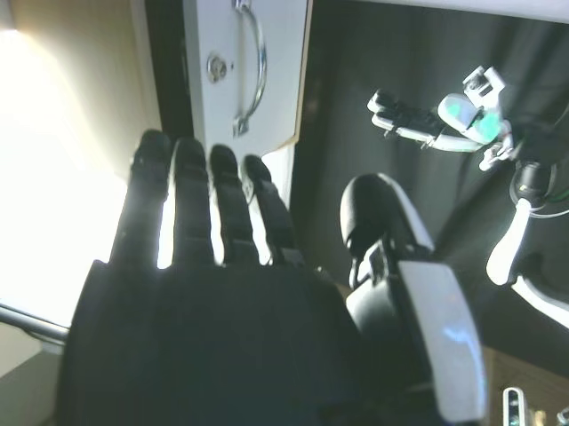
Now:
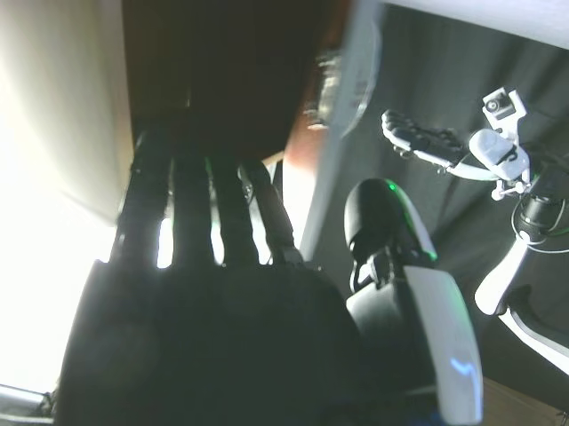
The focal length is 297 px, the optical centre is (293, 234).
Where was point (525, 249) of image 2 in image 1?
[528, 216]
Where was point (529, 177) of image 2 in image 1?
[512, 143]
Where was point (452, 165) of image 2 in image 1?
[434, 138]
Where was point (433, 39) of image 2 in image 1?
[428, 31]
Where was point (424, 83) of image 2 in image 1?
[425, 73]
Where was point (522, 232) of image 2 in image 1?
[522, 200]
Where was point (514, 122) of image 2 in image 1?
[495, 96]
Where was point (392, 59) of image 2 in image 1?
[392, 54]
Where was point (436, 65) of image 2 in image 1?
[435, 54]
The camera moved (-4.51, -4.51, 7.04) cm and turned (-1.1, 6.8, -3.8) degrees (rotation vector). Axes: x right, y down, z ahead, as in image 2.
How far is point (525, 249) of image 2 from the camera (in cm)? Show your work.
Match in image 1: (528, 216)
Lens distortion: too large to triangulate
Estimated depth ≈ 51.5 cm
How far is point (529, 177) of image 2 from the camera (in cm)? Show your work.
Match in image 1: (512, 143)
Lens distortion: too large to triangulate
Estimated depth ≈ 41.1 cm
